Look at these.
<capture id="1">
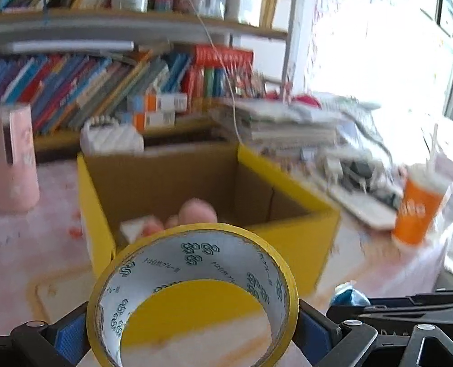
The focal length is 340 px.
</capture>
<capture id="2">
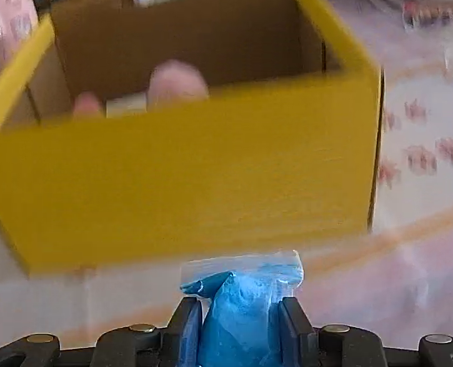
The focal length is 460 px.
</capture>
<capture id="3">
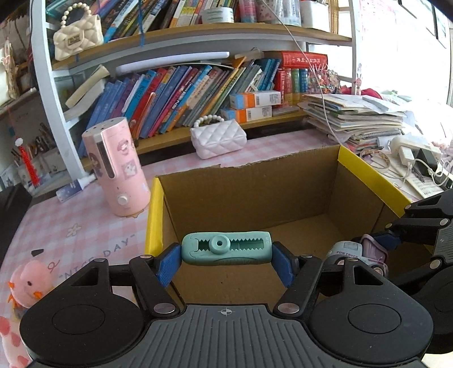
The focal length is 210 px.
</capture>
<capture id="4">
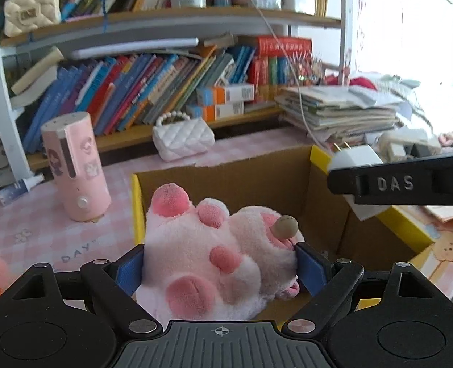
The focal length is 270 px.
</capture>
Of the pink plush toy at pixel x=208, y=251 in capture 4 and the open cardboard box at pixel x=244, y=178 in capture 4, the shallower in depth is the pink plush toy.
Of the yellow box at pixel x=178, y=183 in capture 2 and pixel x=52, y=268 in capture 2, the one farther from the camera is pixel x=52, y=268 in capture 2.
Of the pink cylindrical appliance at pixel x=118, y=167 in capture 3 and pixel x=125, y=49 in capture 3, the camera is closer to the pink cylindrical appliance at pixel x=118, y=167 in capture 3.
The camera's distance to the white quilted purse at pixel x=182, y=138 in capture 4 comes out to 0.557 metres.
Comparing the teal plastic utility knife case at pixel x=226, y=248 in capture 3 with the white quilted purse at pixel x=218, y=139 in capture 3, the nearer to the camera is the teal plastic utility knife case.
